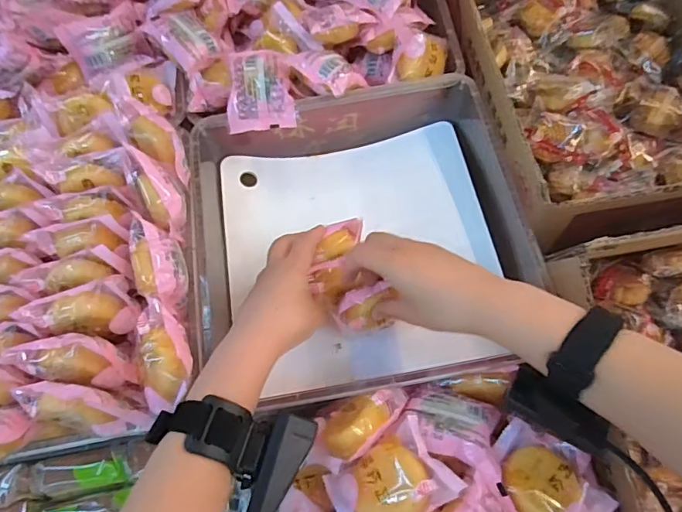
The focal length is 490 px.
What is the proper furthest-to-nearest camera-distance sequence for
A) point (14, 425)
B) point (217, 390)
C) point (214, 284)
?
point (214, 284), point (14, 425), point (217, 390)

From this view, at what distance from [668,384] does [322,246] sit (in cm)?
28.3

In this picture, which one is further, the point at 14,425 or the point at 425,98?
the point at 425,98

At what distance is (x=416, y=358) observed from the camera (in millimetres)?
478

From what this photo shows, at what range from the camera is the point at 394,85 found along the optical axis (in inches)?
20.21

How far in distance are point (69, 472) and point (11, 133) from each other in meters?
0.32

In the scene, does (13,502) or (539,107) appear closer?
(13,502)

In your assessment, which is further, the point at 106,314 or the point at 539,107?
the point at 539,107

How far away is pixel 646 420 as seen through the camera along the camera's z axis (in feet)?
0.98

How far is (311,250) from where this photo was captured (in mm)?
428

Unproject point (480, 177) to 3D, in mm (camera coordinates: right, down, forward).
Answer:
(144, -81, 508)

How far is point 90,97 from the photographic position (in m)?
0.46

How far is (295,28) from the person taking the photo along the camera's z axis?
526 millimetres

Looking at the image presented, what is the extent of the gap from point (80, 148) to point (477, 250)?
15.28 inches

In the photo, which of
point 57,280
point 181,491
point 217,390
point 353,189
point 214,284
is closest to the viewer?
point 181,491

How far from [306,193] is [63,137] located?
24.2 centimetres

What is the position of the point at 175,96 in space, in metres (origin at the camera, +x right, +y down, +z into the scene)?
(-0.177, -0.170, 0.525)

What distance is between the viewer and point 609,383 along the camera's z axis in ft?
1.01

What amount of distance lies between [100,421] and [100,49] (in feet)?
1.34

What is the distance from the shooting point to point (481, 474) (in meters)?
0.35

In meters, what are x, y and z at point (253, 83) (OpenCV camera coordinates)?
(-0.088, -0.173, 0.495)

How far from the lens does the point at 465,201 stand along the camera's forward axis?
1.668 ft

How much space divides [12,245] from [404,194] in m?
0.37
